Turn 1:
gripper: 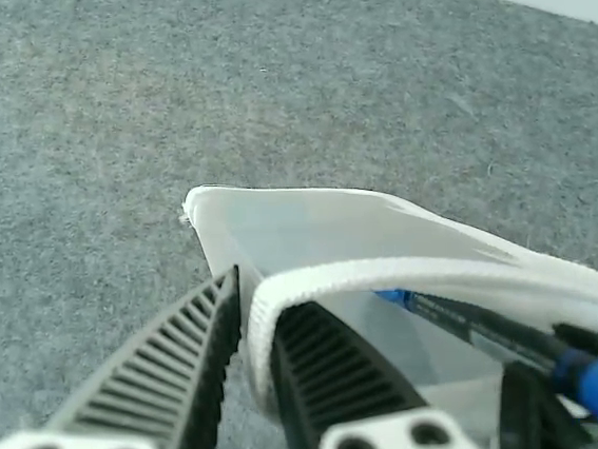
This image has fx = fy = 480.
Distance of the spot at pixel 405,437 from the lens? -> 7.2 cm.
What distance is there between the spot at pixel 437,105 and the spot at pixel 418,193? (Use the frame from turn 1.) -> 7.1 cm.
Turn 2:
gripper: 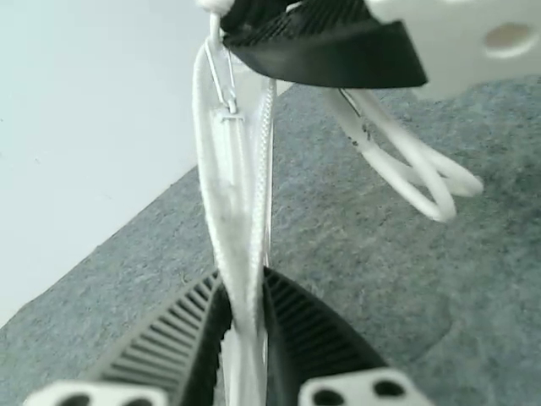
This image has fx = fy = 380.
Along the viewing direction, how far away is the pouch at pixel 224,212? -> 13.0 cm.
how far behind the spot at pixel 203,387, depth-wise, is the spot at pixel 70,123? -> 32.0 cm.
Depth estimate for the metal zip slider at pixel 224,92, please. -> 14.0 cm.
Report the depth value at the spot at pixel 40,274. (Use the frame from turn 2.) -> 44.0 cm.
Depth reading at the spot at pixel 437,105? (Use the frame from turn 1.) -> 33.4 cm.
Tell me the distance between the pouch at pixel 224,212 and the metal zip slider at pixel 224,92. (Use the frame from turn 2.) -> 4.5 cm.
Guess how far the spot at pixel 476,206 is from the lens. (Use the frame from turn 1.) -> 30.4 cm.
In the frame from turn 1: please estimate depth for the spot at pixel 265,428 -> 24.8 cm.
